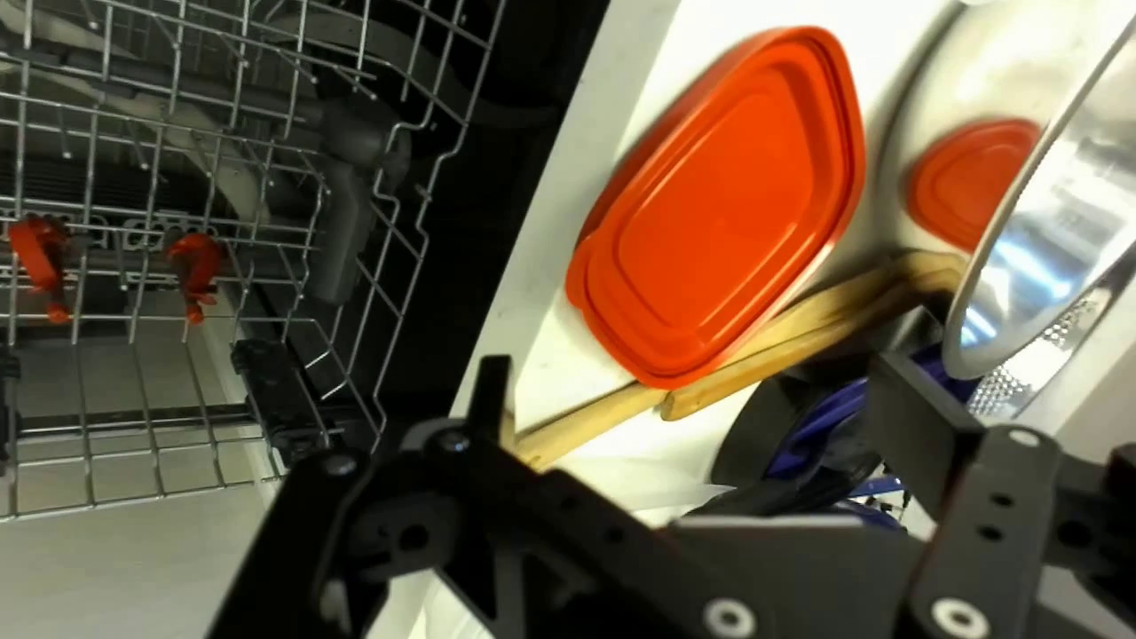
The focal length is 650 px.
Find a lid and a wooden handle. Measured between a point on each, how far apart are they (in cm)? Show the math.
Lid: pixel (720, 216), depth ~ 31.5 cm
Wooden handle: pixel (565, 433), depth ~ 32.9 cm
Difference across the image ~ 13.1 cm
Depth difference = 32.9 - 31.5 = 1.4 cm
Distance = sqrt(difference across the image**2 + depth difference**2) = sqrt(13.1**2 + 1.4**2) = 13.2 cm
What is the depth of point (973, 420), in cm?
12.6
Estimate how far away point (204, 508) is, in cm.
50.9
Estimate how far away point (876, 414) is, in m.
0.154
